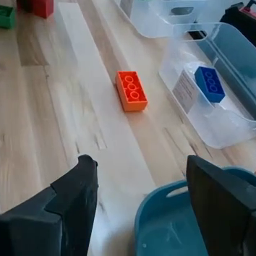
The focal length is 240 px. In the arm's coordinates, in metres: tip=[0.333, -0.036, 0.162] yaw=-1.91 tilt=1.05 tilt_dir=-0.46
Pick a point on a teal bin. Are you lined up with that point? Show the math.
Teal bin: pixel (187, 220)
Going straight down, the gripper lands at: (97, 248)
Gap right in the picture ≈ 0.103 m
Gap up in the picture ≈ 0.033 m
Picture right, in the arm's axes = (cos(yaw), sin(yaw)) = (cos(-1.91), sin(-1.91)) = (-0.333, -0.943)
Picture up, in the arm's axes = (-sin(yaw), cos(yaw)) = (0.943, -0.333)
Move = gap right × picture right + gap up × picture up = 0.103 × (-0.333, -0.943) + 0.033 × (0.943, -0.333) = (-0.003, -0.108) m
Target = tip + move = (0.333, -0.036) + (-0.003, -0.108) = (0.330, -0.144) m
Length of the move = √((-0.003)² + (-0.108)²) = 0.108 m
Lined up (within 0.02 m)? 0.108 ≥ 0.02, so no
